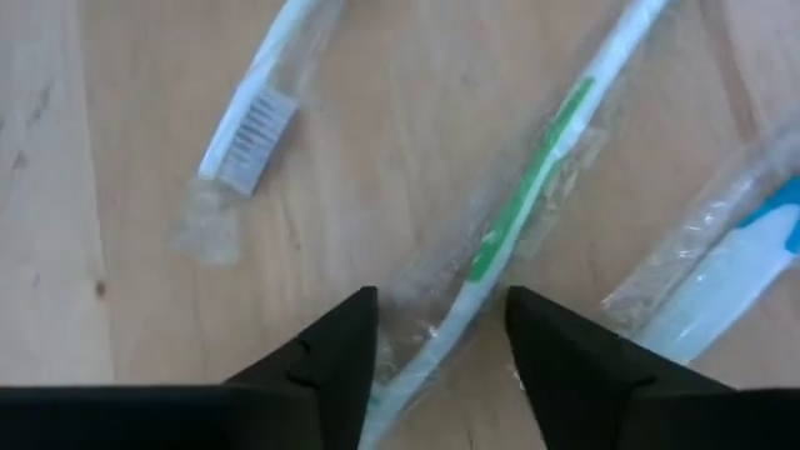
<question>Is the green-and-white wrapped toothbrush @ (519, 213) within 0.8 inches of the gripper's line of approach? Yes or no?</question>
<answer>No.</answer>
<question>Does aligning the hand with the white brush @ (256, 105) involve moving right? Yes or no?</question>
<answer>No.</answer>
